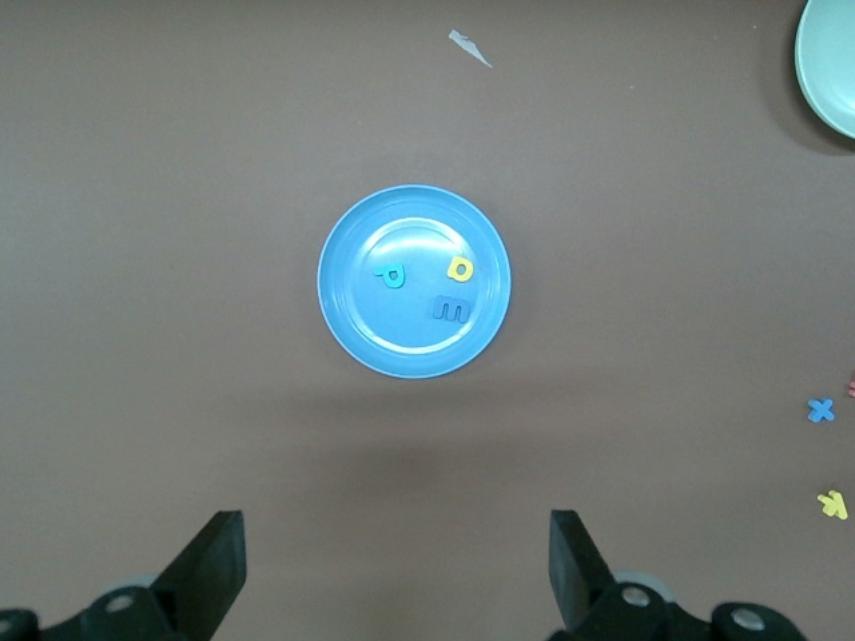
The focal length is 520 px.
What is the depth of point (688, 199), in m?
0.55
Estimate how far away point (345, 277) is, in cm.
54.3
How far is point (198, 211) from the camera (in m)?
0.55
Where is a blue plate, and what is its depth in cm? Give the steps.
Pixel: (414, 270)
Endpoints: (318, 281), (510, 281)
Apparent size = 510 − 318 = 192 px
Real size ≈ 19.8 cm
Depth = focal length × real size ÷ apparent size = 520 × 19.8 ÷ 192 = 53.6 cm
